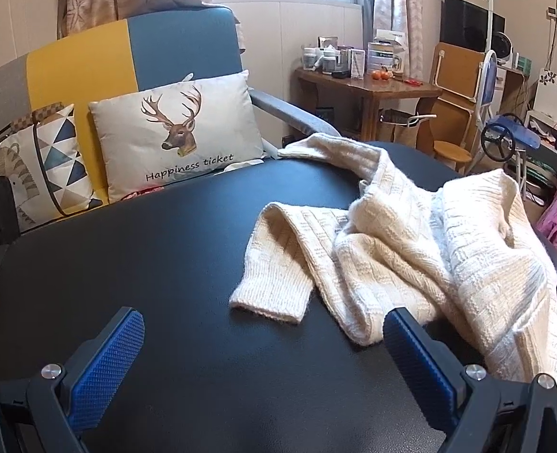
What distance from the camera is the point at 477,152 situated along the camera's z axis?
49.24 inches

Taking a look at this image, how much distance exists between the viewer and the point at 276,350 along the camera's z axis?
0.258 m

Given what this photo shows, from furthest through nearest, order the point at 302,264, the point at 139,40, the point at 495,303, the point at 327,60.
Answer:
the point at 327,60 → the point at 139,40 → the point at 302,264 → the point at 495,303

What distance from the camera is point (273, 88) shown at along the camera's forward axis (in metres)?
1.304

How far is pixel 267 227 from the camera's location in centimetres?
37.4

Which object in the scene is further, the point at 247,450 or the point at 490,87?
the point at 490,87

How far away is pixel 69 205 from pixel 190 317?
695mm

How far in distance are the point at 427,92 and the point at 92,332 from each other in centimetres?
138.7

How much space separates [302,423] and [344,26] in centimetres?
165.4

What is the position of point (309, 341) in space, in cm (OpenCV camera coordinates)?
(3.0, 11.0, 26.5)

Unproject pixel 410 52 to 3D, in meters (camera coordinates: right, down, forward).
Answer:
(0.707, -0.908, 1.237)

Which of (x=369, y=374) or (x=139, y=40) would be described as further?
(x=139, y=40)

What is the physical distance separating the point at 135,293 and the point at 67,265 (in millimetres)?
137

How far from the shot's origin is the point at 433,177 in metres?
0.512

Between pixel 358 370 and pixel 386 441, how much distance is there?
0.074 meters

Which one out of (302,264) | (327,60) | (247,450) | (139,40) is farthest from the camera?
(327,60)

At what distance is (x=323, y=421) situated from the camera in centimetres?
20.3

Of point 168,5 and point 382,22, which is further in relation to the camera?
point 382,22

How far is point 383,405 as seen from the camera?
21.0cm

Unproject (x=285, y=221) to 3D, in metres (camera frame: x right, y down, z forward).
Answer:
(0.008, -0.007, 0.367)

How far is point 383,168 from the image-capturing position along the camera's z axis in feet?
1.242

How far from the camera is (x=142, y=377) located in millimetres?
228

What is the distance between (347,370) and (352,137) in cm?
119.7
